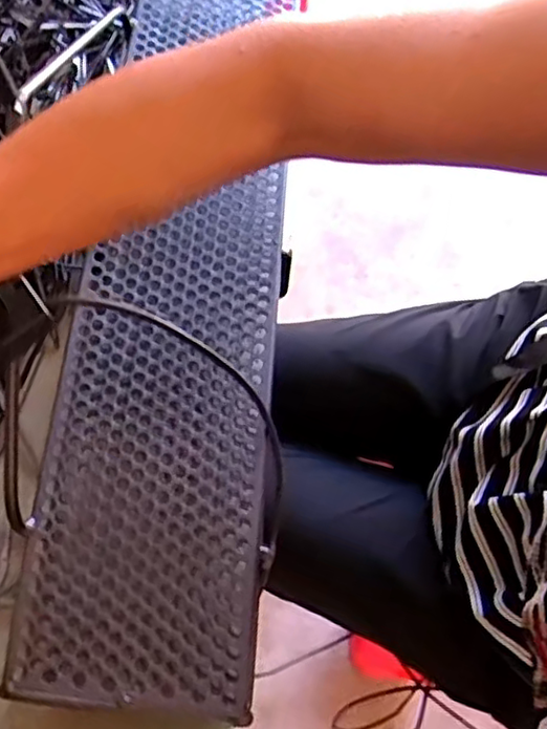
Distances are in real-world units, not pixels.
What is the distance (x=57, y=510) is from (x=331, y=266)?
0.846 meters

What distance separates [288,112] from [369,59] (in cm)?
4.3

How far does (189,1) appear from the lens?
0.546 m

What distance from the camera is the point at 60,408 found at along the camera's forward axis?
0.445 metres

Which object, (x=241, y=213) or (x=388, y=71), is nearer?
(x=388, y=71)

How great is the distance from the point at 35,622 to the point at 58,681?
0.115 feet

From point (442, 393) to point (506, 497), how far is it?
0.395ft

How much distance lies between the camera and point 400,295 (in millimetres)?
1220

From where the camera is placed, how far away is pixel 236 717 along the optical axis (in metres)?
0.397

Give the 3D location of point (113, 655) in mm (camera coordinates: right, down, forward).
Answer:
(-94, 167, 403)

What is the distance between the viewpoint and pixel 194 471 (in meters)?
0.436

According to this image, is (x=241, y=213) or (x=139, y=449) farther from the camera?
(x=241, y=213)

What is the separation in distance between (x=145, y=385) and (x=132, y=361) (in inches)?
0.78

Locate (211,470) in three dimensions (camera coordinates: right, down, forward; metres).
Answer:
(-0.041, 0.066, 0.437)

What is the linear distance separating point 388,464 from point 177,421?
253 millimetres

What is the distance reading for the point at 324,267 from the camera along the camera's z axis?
1191 mm

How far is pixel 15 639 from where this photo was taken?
409mm

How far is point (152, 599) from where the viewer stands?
0.414 metres

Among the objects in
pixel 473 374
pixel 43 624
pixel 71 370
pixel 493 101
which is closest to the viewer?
pixel 493 101

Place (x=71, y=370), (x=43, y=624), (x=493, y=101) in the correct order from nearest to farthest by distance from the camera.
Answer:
(x=493, y=101), (x=43, y=624), (x=71, y=370)

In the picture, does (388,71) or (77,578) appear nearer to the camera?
(388,71)

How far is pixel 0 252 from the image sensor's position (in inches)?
11.45

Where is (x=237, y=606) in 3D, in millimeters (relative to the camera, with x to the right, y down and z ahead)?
(-23, 143, 417)
